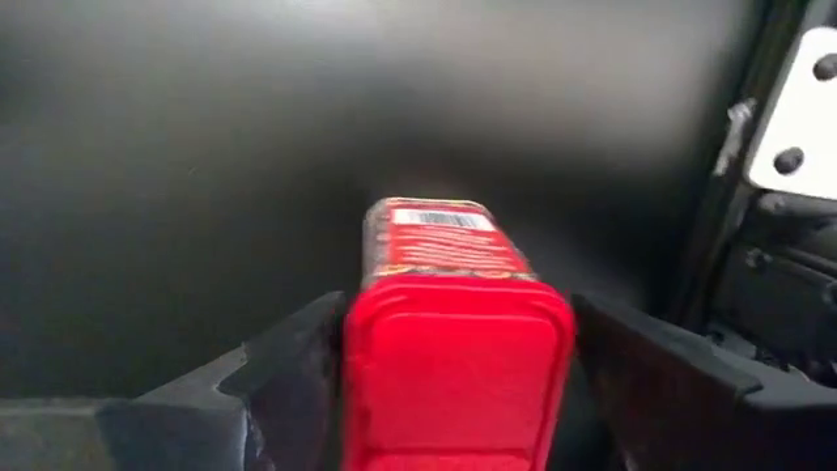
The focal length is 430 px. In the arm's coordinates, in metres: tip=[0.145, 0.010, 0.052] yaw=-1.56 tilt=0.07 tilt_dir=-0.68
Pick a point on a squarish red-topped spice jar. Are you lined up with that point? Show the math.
Squarish red-topped spice jar: pixel (455, 343)
Spot straight below the gripper: (464, 310)
Error right in the picture ≈ -0.005 m
Error up in the picture ≈ 0.004 m
Picture right, in the arm's axes = (cos(yaw), sin(yaw)) = (cos(-1.56), sin(-1.56)) = (0.011, -1.000)
Picture up, in the arm's axes = (-sin(yaw), cos(yaw)) = (1.000, 0.011)
Move = error right × picture right + error up × picture up = -0.005 × (0.011, -1.000) + 0.004 × (1.000, 0.011) = (0.004, 0.005) m
Goal = tip + move = (0.145, 0.010) + (0.004, 0.005) = (0.149, 0.015) m
Distance to move = √(0.004² + 0.005²) = 0.006 m
Lined up (within 0.02 m)? 0.006 < 0.02, so yes
